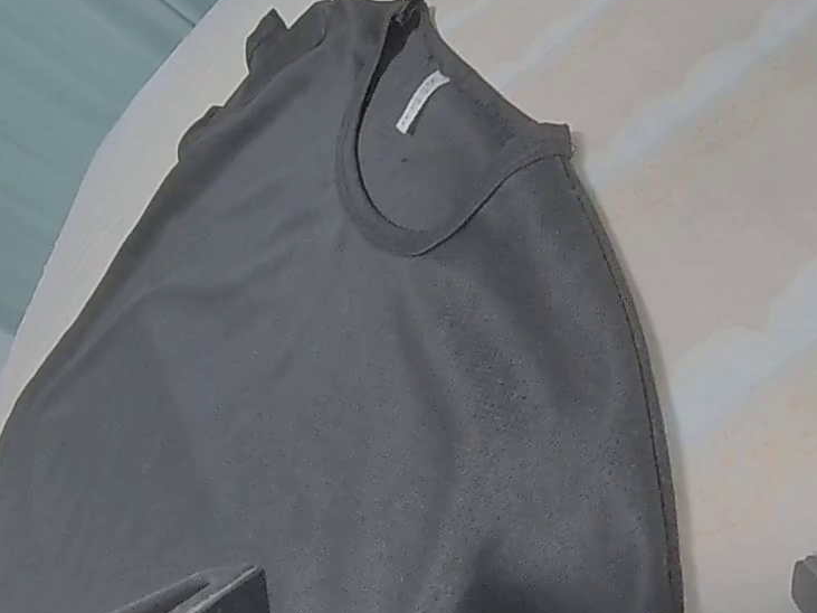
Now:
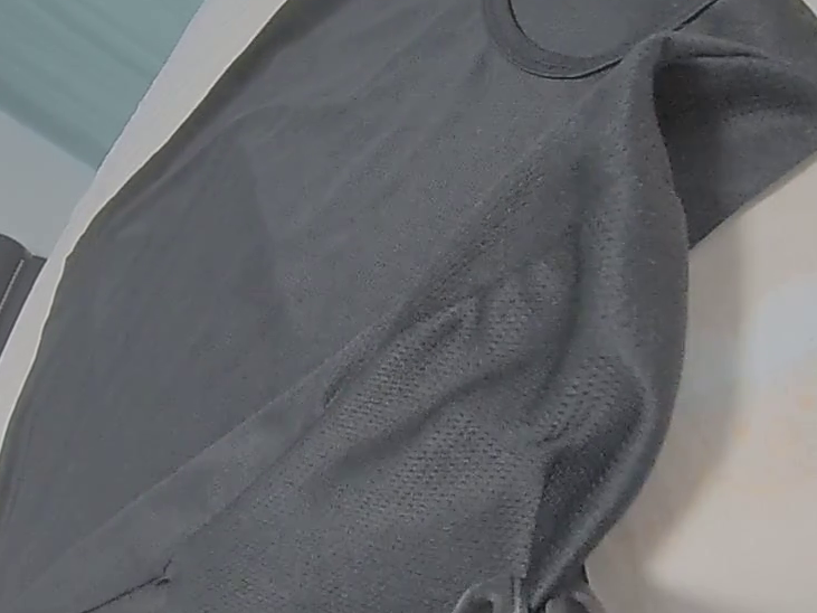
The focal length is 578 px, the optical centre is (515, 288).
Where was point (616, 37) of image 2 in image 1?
[444, 211]
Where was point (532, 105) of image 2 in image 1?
[381, 287]
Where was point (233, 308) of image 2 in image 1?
[161, 495]
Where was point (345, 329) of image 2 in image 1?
[259, 509]
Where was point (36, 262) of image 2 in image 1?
out of view
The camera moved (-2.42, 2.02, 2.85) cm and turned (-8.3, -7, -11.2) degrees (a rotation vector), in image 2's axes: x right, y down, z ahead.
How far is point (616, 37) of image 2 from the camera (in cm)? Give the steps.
In image 1: (444, 211)
Lens distortion: too large to triangulate
Depth by eye ≈ 17.0 cm
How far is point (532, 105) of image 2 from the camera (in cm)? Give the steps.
In image 1: (381, 287)
Lens distortion: small
Without the rotation = (381, 287) rotated by (8.3, 7, 11.2) degrees = (463, 185)
Parallax in y = 185 - 105 = 80 px
Pixels from centre = 185 - 288 = -103 px
Depth = (focal length * move down - pixels from centre * move ahead) / parallax = (578 * 2.02 - (-103) * 2.85) / 80 = (1167.56 - (-293.55)) / 80 = 1461.11 / 80 = 18.3 cm
